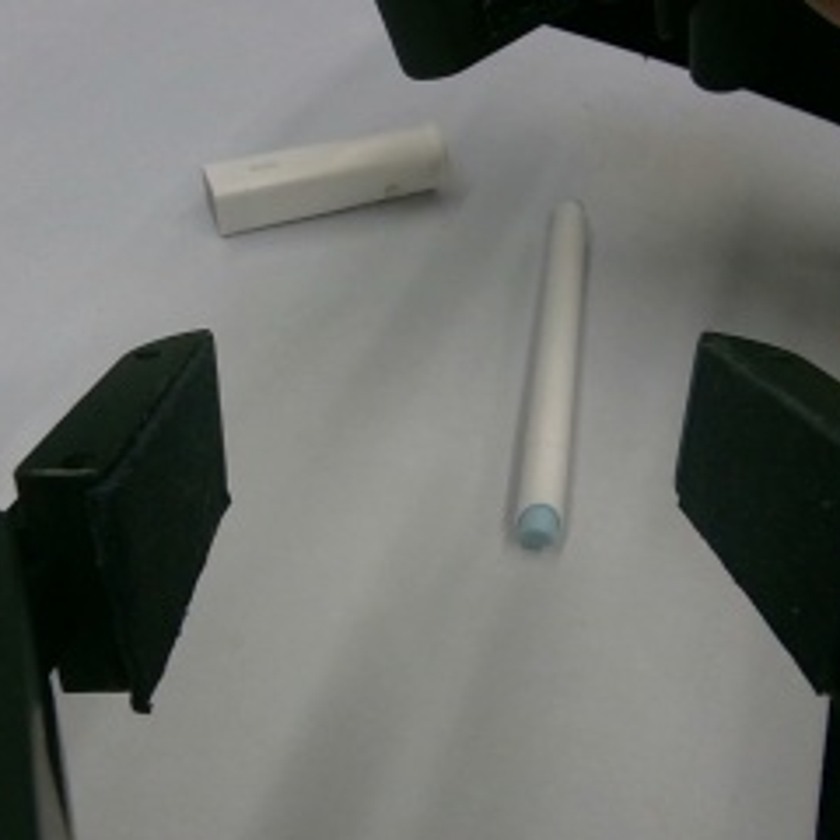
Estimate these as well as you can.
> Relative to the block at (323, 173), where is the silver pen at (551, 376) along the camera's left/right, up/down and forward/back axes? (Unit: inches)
right by 2.9, down by 2.9, back by 1.3
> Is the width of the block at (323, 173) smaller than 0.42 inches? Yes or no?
no
